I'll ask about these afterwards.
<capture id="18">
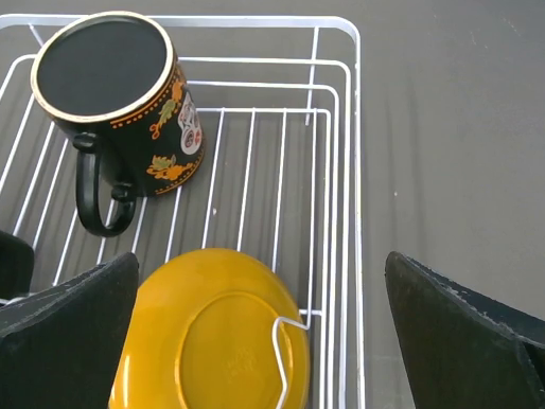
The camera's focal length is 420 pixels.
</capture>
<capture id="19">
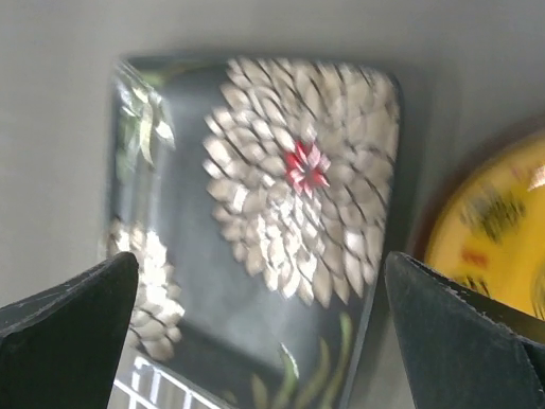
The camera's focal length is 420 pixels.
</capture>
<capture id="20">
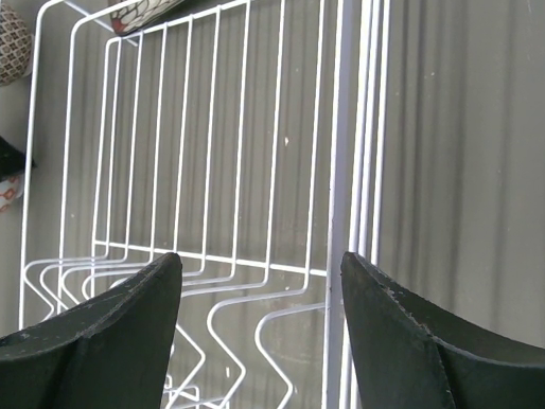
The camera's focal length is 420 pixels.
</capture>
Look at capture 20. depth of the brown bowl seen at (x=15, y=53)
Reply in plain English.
Its depth is about 48.2 centimetres.
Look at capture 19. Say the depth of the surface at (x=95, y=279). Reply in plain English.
Approximately 11.3 centimetres.
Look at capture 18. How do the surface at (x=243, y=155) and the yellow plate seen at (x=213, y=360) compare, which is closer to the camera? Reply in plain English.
Should be the yellow plate seen at (x=213, y=360).
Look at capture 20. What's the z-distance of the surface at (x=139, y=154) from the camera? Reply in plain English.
About 39.3 centimetres from the camera.
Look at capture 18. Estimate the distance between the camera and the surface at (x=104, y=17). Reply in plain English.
I'd estimate 30.8 centimetres.
